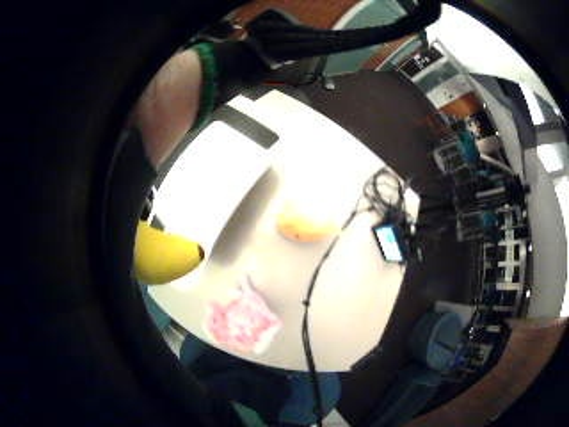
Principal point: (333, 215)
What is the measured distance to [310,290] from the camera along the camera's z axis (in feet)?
1.01
